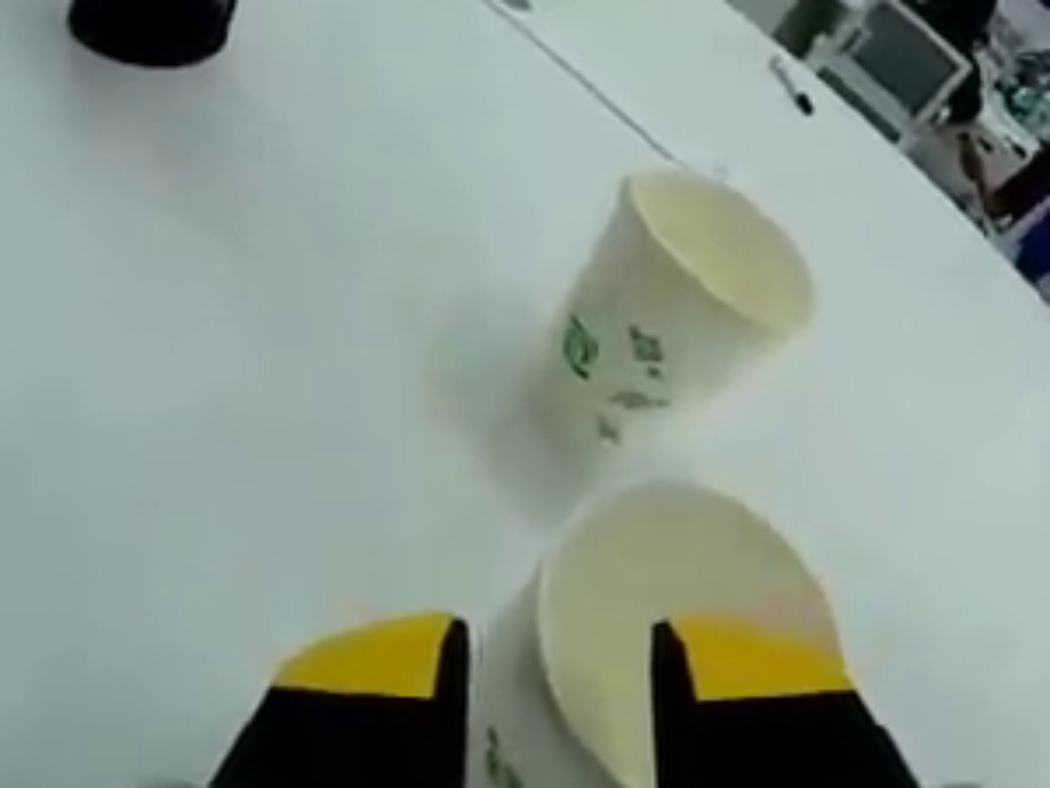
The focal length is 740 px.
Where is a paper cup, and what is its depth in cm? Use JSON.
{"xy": [694, 285], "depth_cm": 19.7}
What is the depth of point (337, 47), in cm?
36.7
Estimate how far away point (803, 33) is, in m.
2.97
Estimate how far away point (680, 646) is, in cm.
9.3
